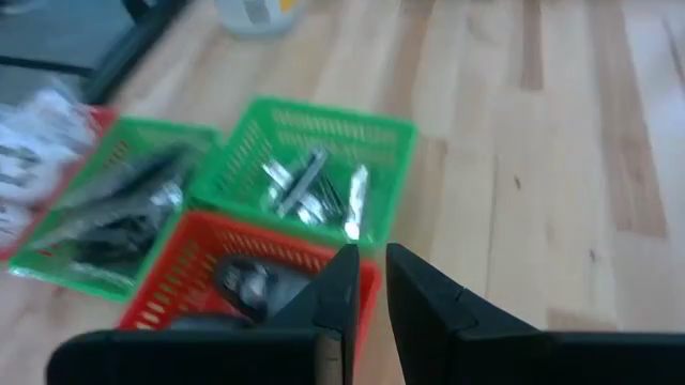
> Which way is the green basket at (136, 135), left or right of the gripper jaws?
Looks like left.
> Which way is the red basket at (177, 292), left or right of the gripper jaws?
Looks like left.
> up/down in my cam frame to face the red basket at (177, 292)
Down in the wrist-cam view.
> Approach-axis distance from fingertips to the green basket at (136, 135), please.
9.0 inches along the approach axis.
> Work out how far the red basket at (177, 292) is from the camera's viewpoint.
The depth is 10.1 inches.
